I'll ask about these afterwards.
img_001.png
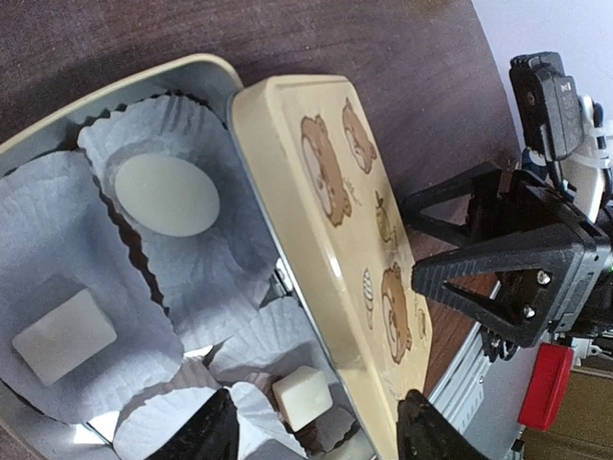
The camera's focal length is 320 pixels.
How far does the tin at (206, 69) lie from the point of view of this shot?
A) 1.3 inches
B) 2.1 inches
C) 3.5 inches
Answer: C
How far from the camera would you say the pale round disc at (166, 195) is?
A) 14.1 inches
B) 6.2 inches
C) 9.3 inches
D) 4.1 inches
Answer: D
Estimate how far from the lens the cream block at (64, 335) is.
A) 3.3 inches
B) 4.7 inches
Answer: A
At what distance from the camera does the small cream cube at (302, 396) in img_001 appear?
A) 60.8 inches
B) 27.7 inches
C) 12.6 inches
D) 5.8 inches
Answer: D
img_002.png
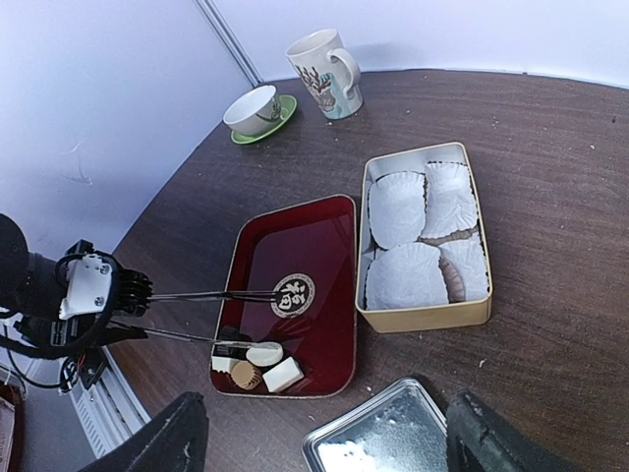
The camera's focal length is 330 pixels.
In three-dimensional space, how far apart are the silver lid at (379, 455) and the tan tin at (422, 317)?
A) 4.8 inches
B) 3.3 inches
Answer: A
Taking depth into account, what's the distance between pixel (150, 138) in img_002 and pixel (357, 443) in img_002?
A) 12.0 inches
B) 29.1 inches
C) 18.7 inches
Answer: B
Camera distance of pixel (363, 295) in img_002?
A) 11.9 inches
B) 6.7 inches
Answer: A
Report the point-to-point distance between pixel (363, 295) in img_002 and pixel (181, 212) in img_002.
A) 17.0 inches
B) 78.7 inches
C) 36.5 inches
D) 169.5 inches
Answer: A
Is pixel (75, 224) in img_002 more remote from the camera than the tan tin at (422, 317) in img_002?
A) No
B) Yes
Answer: B
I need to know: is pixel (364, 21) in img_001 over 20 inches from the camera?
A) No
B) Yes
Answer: A
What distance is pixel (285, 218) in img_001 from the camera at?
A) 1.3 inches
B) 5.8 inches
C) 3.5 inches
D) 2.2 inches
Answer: C
